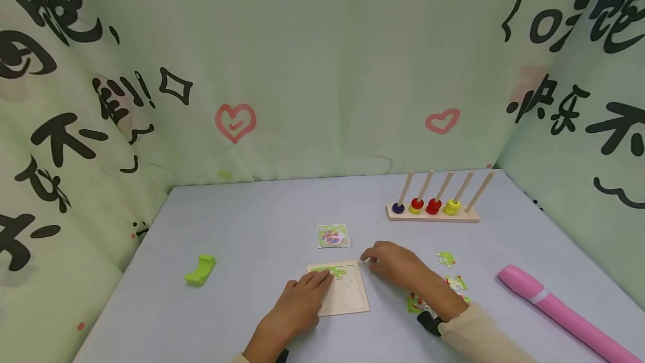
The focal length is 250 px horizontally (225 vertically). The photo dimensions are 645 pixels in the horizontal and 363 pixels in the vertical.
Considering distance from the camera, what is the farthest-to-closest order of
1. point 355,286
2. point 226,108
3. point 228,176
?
point 228,176, point 226,108, point 355,286

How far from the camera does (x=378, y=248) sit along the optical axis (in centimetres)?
46.7

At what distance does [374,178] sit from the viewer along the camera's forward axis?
73.9 cm

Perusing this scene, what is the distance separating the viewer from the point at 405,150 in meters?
0.69

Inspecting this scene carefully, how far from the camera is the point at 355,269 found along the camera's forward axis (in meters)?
0.52

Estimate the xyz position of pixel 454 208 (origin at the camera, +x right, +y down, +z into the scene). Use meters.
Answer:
(0.340, 0.073, 0.595)

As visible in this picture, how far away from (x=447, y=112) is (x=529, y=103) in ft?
0.66

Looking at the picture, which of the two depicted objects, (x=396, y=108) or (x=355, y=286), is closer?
(x=355, y=286)

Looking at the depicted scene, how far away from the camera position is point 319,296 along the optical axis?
42.0 centimetres

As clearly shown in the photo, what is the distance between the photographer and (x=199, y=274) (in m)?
0.49

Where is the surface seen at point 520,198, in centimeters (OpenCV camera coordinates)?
(54.9, 5.1, 65.4)

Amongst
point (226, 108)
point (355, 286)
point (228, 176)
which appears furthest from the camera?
point (228, 176)

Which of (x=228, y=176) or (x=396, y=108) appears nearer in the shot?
(x=396, y=108)

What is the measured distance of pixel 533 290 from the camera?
1.450 feet

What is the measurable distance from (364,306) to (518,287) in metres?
0.29

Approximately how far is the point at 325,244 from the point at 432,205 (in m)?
0.28

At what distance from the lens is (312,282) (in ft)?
1.50

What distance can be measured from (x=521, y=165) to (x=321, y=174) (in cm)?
54.5

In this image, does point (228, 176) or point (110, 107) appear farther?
point (228, 176)

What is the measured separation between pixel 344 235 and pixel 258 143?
0.34 meters

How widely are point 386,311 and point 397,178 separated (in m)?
0.41

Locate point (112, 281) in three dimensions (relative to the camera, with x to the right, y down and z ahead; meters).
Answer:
(-0.418, 0.231, 0.511)

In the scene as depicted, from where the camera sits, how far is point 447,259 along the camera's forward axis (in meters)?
0.52
